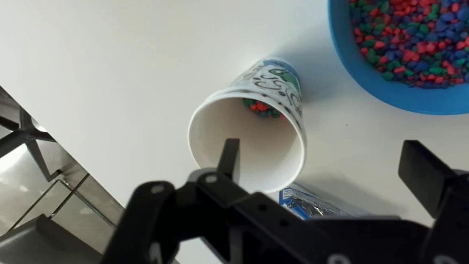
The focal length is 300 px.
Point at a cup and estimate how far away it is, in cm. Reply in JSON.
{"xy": [274, 142], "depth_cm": 28.2}
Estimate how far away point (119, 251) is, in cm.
8.0
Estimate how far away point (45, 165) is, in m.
1.58
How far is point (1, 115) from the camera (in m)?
1.50
